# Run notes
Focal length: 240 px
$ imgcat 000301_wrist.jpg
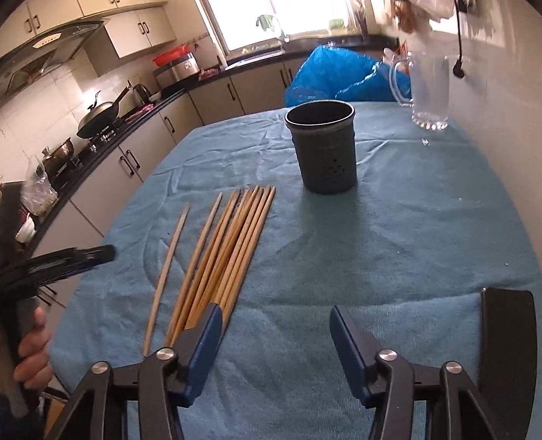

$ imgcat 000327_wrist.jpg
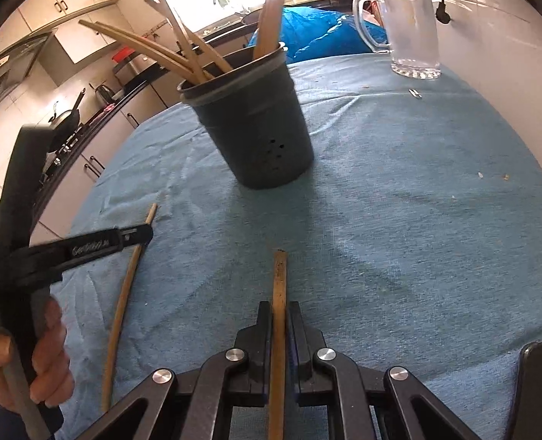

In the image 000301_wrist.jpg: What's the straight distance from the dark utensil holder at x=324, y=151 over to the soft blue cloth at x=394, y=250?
about 12.8 centimeters
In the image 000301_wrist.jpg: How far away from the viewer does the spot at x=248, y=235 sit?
about 27.5 centimeters
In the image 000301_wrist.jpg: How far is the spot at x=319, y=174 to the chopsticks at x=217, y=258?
about 15.4 centimeters
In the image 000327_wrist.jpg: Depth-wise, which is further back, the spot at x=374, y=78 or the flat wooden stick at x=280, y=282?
the spot at x=374, y=78
